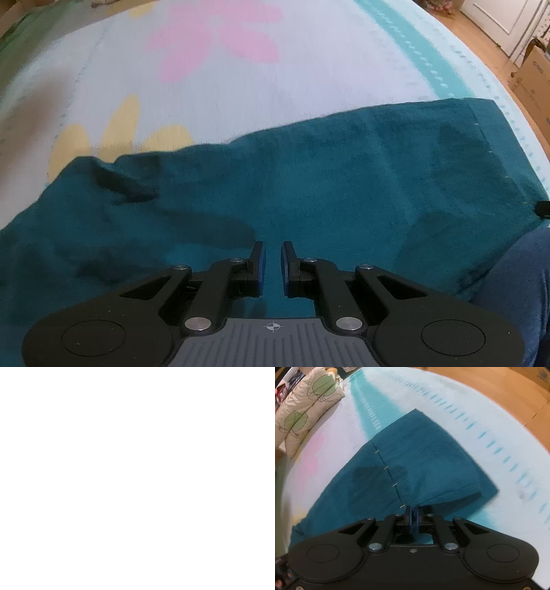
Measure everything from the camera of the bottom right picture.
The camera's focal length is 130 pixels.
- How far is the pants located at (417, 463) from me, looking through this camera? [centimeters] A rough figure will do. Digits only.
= 21
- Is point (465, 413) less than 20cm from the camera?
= no
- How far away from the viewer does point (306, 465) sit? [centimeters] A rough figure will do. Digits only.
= 43
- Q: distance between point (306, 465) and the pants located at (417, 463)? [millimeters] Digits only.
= 535
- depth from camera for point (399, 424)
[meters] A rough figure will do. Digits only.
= 0.28
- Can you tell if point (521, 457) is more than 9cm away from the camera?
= yes
